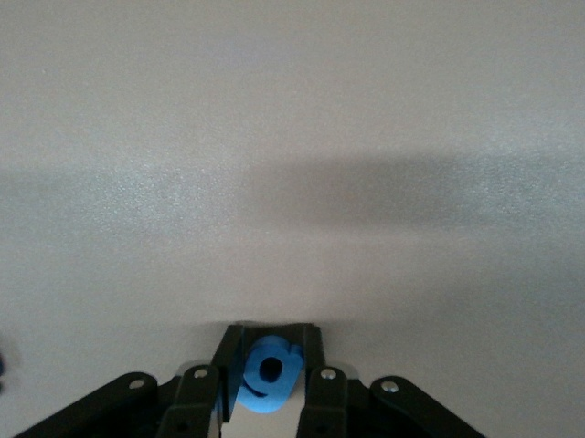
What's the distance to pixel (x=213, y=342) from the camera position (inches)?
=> 6.4 inches
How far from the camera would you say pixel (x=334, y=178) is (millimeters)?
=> 152 millimeters
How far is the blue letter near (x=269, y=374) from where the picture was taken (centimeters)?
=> 15.7 centimeters
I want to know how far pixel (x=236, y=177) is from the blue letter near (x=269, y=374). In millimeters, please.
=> 88 millimeters
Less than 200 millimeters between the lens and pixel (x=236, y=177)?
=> Yes
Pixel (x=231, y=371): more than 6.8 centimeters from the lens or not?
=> Yes
